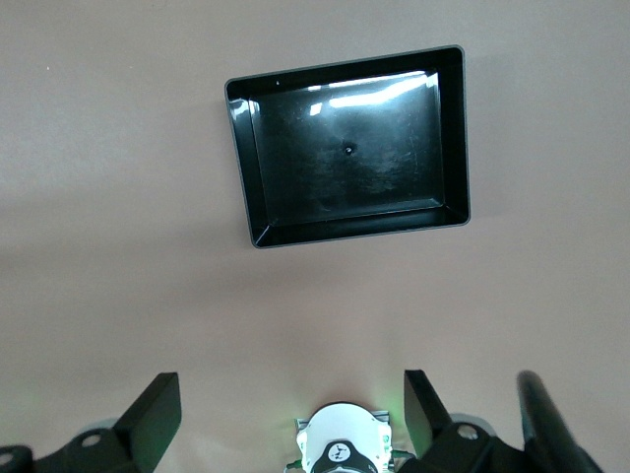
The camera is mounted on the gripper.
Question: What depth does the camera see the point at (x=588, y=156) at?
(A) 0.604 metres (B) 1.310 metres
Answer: (A) 0.604 metres

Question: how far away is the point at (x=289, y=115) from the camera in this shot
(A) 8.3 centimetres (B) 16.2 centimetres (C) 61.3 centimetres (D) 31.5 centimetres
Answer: (C) 61.3 centimetres

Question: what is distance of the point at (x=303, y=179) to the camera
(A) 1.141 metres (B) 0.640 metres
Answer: (B) 0.640 metres

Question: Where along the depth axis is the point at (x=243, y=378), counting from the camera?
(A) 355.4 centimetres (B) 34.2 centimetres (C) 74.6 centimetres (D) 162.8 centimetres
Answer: (C) 74.6 centimetres

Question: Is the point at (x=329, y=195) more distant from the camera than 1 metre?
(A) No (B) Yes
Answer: (A) No

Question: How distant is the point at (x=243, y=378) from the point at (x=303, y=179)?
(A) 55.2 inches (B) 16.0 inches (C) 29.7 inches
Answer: (B) 16.0 inches

